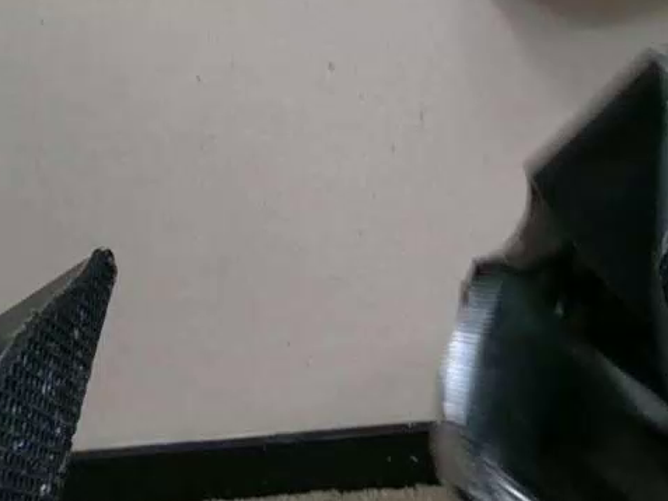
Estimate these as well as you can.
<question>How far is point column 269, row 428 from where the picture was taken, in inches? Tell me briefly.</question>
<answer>Looking through the camera, point column 269, row 428 is about 26.9 in away.</answer>
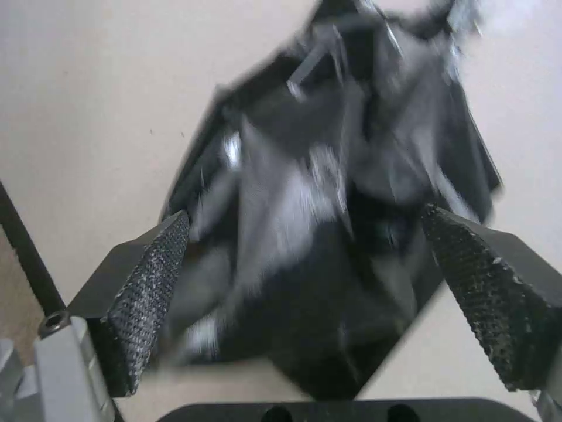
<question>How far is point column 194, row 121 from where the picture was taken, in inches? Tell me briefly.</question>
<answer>Looking through the camera, point column 194, row 121 is about 18.8 in away.</answer>
